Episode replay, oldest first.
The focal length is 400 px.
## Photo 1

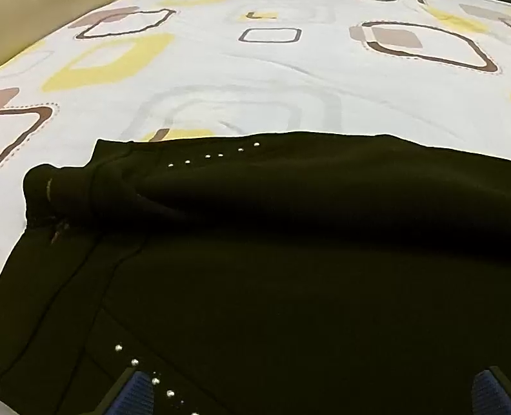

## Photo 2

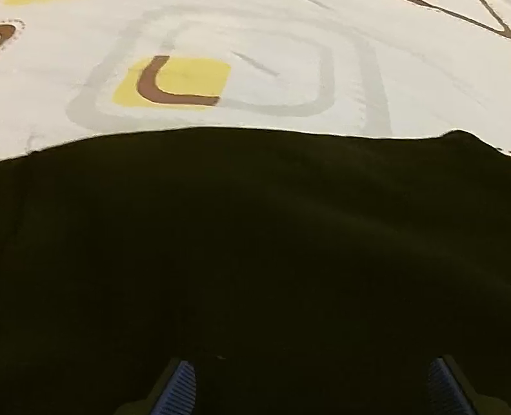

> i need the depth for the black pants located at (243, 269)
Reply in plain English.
In this image, the depth of the black pants located at (243, 269) is roughly 176 millimeters.
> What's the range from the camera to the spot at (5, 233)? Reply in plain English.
Seen from the camera, the spot at (5, 233) lies at a depth of 185 millimeters.
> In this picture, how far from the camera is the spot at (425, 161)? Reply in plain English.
The spot at (425, 161) sits 233 millimeters from the camera.
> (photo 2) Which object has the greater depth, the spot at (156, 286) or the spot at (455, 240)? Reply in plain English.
Of the two, the spot at (156, 286) and the spot at (455, 240), the farther is the spot at (455, 240).
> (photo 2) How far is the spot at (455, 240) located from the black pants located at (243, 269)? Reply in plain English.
Measured in 3D, the distance from the spot at (455, 240) to the black pants located at (243, 269) is 116 millimeters.
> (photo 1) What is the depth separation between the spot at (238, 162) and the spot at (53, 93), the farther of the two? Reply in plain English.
Taking the spot at (238, 162) as the reference, the spot at (53, 93) is farther away by 274 millimeters.
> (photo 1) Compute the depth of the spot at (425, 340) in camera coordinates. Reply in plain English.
From the lens, the spot at (425, 340) is about 201 millimeters away.
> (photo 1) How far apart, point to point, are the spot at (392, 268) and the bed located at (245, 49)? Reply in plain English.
The distance of the spot at (392, 268) from the bed located at (245, 49) is about 499 millimeters.
